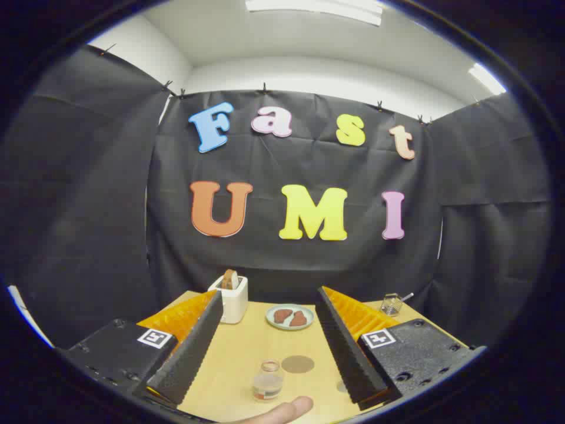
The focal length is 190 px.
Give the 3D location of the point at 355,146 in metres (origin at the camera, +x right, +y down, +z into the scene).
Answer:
(0.412, -0.421, 0.977)

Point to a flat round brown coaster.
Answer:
[298,364]

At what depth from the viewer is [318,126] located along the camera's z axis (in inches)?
38.46

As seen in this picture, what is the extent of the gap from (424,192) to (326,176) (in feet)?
2.169

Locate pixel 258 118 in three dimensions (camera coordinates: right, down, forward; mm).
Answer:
(-124, -602, 960)

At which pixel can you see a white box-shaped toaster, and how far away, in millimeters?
[232, 303], 583 millimeters

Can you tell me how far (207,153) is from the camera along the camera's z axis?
3.071 feet

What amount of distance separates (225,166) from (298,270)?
698 millimetres

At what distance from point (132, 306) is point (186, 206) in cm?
72.1

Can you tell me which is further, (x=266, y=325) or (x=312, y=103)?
(x=312, y=103)

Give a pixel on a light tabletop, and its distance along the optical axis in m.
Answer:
[239,353], 0.412 m

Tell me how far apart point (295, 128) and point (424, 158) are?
878 mm

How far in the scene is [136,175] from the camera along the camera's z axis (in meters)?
0.766

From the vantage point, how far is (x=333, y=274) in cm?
89.6

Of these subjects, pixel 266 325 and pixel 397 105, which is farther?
pixel 397 105

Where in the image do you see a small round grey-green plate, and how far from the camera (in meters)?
(290, 316), 0.637 meters

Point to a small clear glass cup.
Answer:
(391, 304)

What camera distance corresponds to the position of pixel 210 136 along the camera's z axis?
935 millimetres

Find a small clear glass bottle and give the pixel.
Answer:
[268, 380]

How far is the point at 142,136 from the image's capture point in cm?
75.6

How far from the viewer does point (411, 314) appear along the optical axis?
614mm

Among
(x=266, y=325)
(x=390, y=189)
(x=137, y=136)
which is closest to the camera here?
(x=266, y=325)

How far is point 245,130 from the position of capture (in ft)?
3.128
